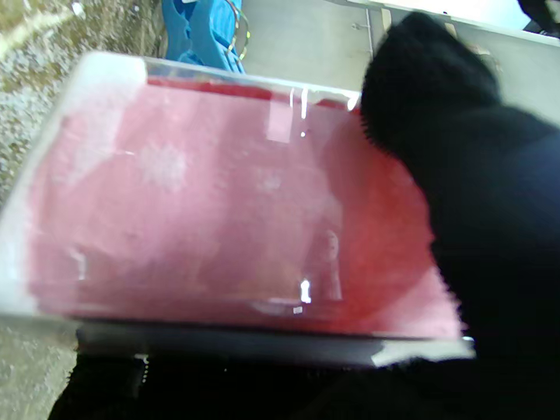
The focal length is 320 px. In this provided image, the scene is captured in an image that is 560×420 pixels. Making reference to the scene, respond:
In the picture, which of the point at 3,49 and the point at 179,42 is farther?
the point at 179,42

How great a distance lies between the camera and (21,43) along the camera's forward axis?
0.325 ft

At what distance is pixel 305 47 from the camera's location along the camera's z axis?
2.703 feet

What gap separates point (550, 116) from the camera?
2.711ft

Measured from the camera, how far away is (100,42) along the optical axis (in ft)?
0.479

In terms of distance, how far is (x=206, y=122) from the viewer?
83 millimetres

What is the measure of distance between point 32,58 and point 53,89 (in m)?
0.015

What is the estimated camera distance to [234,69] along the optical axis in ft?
0.659

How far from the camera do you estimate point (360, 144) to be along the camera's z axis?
87mm

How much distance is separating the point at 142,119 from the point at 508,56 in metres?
1.170

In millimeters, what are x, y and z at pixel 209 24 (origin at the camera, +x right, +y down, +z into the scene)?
(-44, -116, 196)

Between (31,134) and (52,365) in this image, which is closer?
(31,134)

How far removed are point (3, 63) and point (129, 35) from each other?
100mm

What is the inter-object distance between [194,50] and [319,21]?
81.7 centimetres

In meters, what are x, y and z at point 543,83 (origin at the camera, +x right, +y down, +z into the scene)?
(0.717, -0.346, 0.893)

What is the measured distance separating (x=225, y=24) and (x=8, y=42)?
0.463 feet

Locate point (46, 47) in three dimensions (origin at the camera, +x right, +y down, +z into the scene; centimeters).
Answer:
(-8.5, -5.9, 11.1)

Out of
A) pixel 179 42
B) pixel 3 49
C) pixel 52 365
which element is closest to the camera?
pixel 3 49

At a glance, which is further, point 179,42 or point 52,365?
point 179,42

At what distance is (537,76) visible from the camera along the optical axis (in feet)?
2.968

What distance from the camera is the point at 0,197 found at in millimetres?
101

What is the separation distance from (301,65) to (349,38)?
0.605 feet

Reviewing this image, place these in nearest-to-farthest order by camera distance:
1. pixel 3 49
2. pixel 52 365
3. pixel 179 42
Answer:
1. pixel 3 49
2. pixel 52 365
3. pixel 179 42
